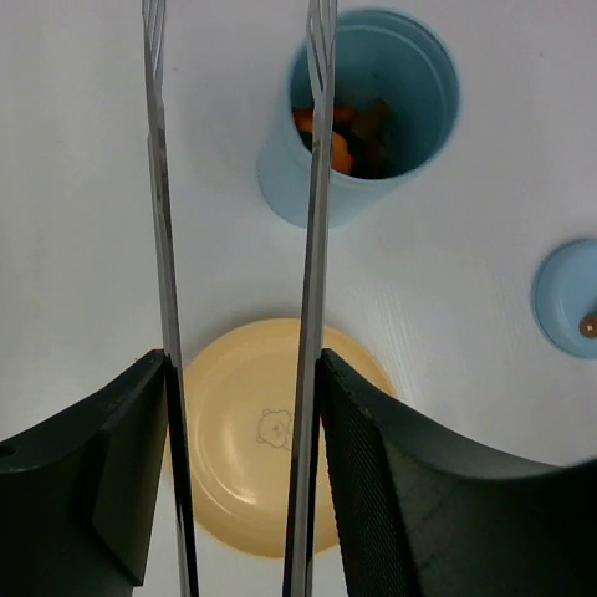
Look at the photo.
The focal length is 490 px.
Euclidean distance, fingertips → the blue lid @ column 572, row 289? 15.6 in
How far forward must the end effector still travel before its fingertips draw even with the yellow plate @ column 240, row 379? 5.3 in
